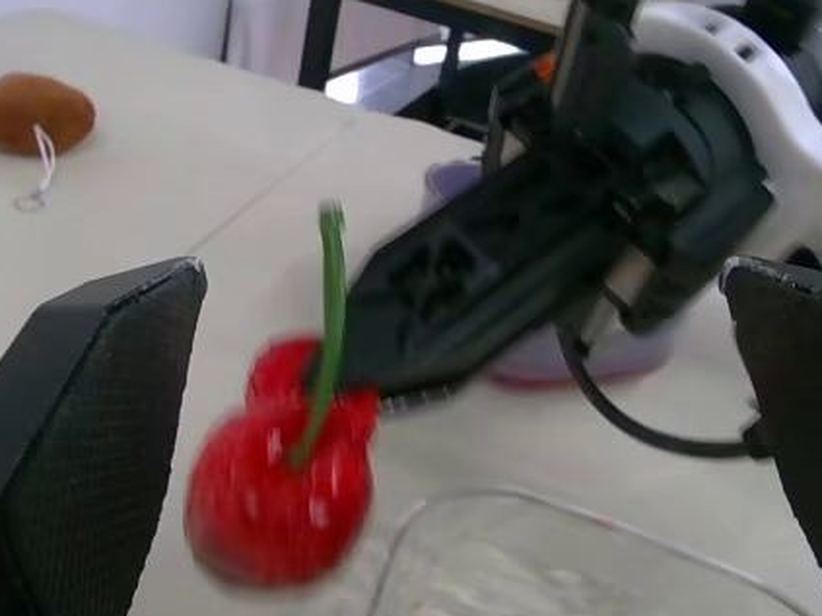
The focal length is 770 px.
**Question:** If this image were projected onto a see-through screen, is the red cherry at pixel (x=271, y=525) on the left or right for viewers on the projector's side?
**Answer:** Left

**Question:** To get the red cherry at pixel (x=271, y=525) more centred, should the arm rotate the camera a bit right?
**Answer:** No

